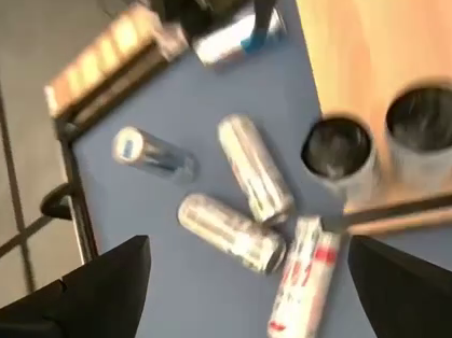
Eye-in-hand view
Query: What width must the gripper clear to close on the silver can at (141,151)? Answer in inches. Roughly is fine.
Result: Somewhere near 2 in.
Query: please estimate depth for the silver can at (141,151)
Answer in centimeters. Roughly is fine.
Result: Roughly 46 cm from the viewpoint.
